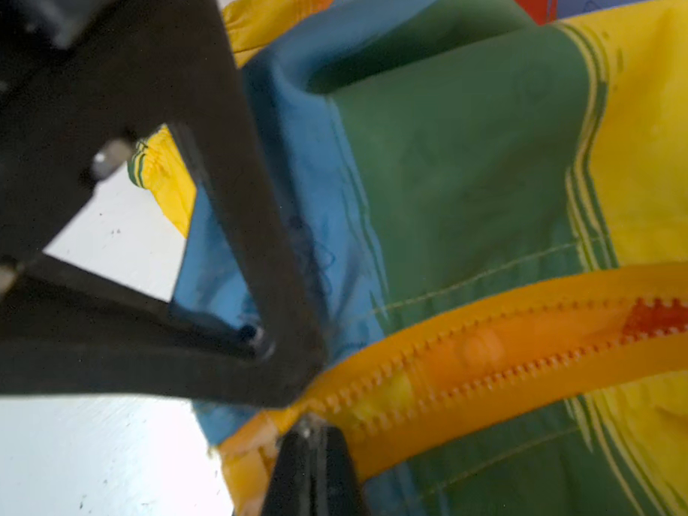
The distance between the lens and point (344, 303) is 12.6 cm.
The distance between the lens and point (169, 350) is 10.2 cm.
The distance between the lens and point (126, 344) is 9.6 cm.
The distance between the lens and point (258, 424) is 12.4 cm.
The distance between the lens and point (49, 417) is 20.4 cm.
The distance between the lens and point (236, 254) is 9.8 cm.
